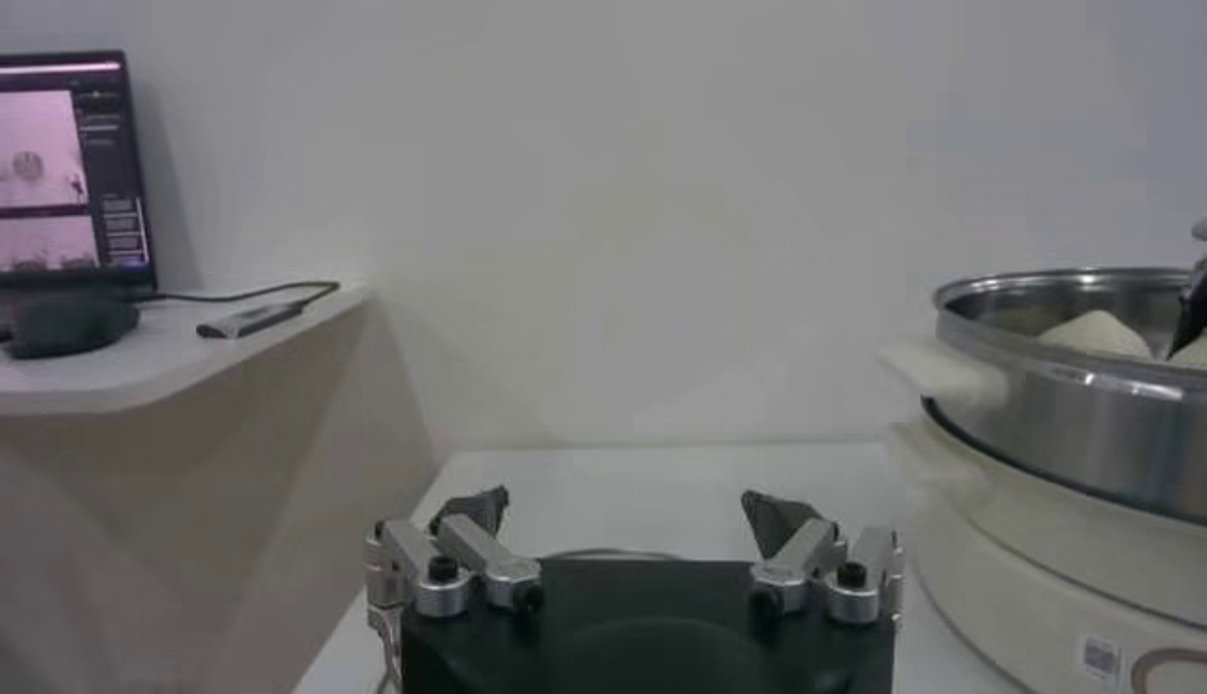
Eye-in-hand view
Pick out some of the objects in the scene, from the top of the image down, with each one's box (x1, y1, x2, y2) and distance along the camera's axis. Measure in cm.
laptop: [0, 51, 157, 307], 68.0 cm
silver metal steamer pot: [885, 268, 1207, 524], 29.9 cm
white wall shelf: [0, 285, 370, 417], 44.6 cm
black computer mouse: [6, 296, 140, 360], 46.3 cm
white steamed bun: [1039, 311, 1152, 358], 44.0 cm
white electric cooker: [892, 415, 1207, 694], 34.0 cm

